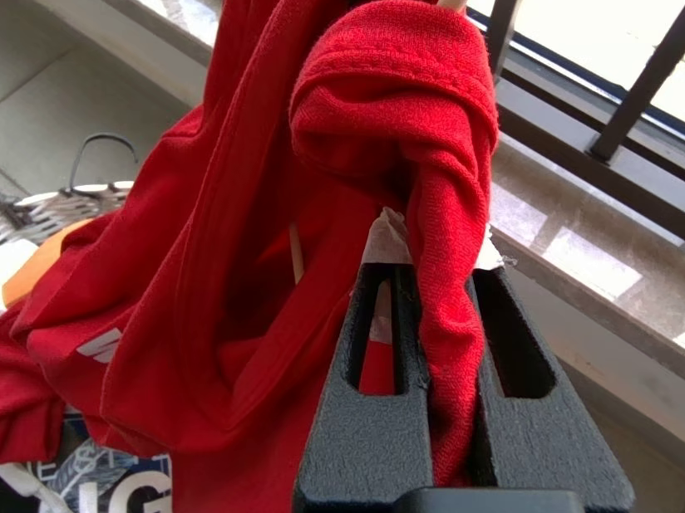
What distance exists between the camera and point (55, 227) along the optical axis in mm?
492

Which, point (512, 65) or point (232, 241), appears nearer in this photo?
point (232, 241)

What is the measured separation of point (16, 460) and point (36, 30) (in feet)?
3.326

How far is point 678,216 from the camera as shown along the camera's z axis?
457 millimetres

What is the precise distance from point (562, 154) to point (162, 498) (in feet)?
1.414

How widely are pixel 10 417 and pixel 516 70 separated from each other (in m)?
0.492

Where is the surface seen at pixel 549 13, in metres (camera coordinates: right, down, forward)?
(0.177, -0.208, 0.445)

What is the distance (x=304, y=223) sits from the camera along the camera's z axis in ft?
0.485

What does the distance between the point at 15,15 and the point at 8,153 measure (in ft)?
1.239

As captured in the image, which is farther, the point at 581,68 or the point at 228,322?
the point at 581,68

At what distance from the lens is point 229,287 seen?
16.0 centimetres

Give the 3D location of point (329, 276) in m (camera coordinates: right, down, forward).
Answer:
(-0.003, 0.005, 0.136)

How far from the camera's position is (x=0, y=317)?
0.407 m

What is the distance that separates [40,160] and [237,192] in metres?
0.944

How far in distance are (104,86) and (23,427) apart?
836mm

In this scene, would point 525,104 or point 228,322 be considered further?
point 525,104

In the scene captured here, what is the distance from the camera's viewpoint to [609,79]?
456 millimetres

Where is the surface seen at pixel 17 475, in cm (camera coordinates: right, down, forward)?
(-22.3, 15.1, 38.8)

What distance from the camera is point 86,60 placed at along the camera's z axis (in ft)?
3.514

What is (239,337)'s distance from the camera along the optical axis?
17.1 cm

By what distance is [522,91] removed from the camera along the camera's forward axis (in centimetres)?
50.3
